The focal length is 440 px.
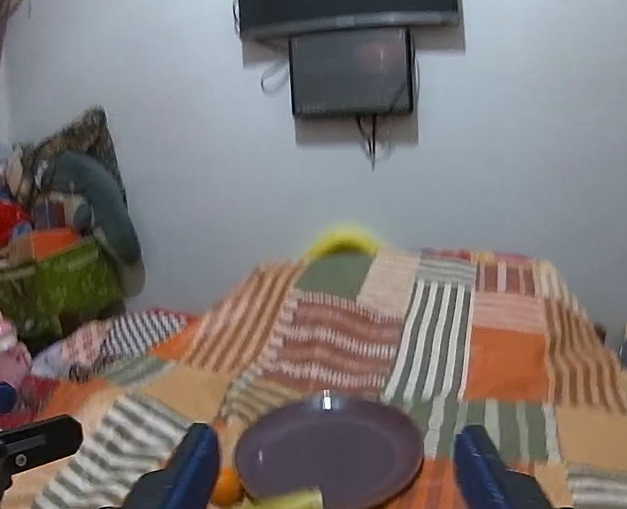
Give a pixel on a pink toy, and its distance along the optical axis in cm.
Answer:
(5,346), 85.2 cm

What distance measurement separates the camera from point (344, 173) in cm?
148.0

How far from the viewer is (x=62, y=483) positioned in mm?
376

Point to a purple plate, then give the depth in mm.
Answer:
[330,448], 422 mm

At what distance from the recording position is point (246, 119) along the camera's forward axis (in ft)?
4.954

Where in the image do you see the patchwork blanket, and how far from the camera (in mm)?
(517, 367), 526 mm

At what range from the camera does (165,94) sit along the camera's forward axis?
1.552 metres

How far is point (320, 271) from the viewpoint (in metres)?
0.778

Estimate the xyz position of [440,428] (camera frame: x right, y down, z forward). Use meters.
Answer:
(0.138, 0.186, 0.432)

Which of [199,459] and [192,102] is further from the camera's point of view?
[192,102]

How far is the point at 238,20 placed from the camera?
1.352 metres

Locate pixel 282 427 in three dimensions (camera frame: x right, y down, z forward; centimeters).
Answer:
(-3.5, 18.9, 45.4)

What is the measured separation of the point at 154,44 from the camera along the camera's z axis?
1508 mm

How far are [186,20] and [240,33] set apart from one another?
0.283 meters

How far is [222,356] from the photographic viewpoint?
2.117 feet

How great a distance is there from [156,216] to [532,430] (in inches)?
62.87

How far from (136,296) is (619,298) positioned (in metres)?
1.977

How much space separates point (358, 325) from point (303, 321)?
86mm

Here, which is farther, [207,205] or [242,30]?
[207,205]

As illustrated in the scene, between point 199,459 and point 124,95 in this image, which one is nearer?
point 199,459
